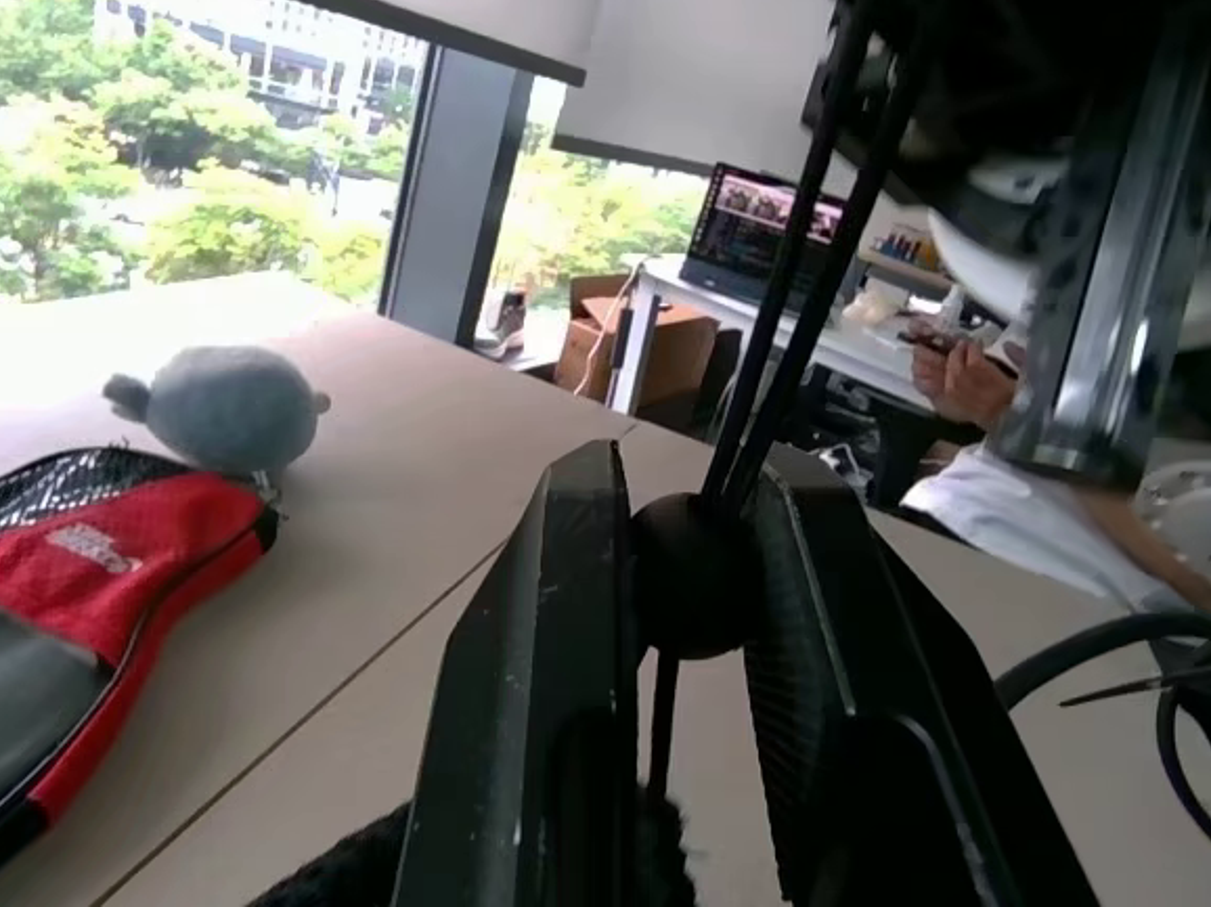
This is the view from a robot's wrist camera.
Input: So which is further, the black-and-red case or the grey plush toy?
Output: grey plush toy
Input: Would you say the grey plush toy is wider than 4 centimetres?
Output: Yes
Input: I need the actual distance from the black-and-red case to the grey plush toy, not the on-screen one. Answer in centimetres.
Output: 14.4
